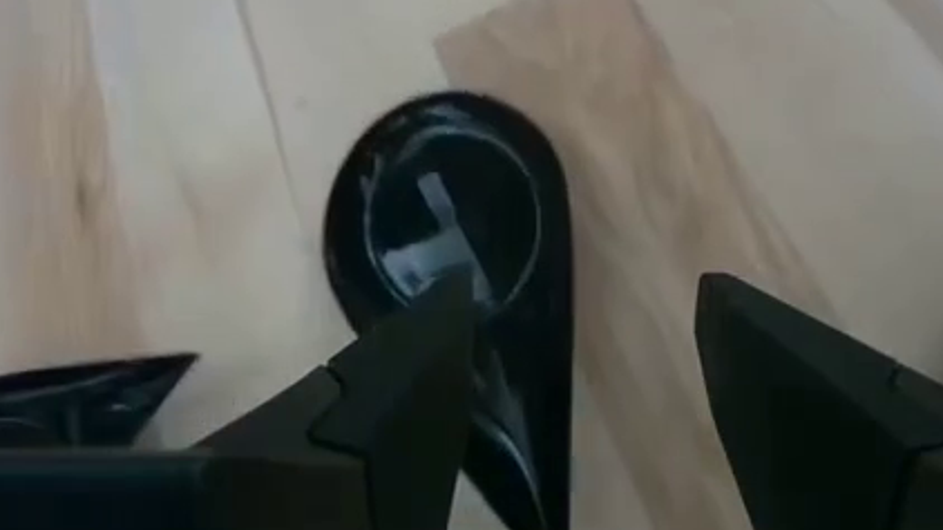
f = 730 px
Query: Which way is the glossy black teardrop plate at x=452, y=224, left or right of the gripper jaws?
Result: Left
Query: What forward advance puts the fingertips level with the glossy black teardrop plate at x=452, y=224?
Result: Around 3.6 centimeters
